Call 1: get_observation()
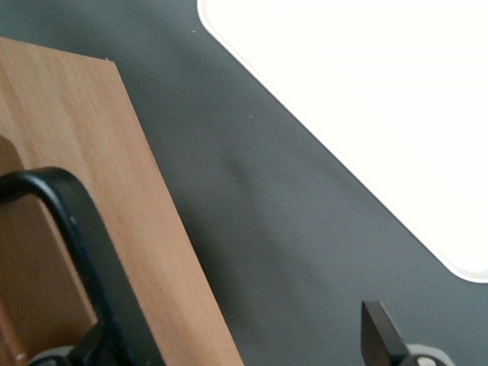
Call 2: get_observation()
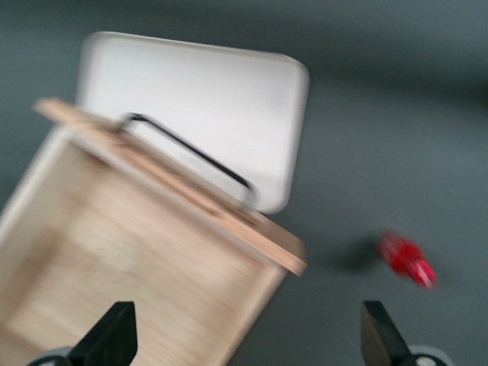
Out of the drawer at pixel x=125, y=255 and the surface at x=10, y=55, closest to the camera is the drawer at pixel x=125, y=255.
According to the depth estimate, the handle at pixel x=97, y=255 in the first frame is 12.0 cm from the camera.
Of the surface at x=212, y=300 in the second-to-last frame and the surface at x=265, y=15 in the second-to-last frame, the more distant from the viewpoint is the surface at x=265, y=15 in the second-to-last frame.
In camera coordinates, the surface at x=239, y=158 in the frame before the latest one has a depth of 39.6 cm.
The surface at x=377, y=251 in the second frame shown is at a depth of 63.6 cm.
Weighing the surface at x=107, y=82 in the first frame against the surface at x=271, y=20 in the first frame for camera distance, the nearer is the surface at x=107, y=82 in the first frame.
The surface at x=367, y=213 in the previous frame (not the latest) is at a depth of 36.2 cm.
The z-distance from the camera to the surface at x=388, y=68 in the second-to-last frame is 32.5 cm.
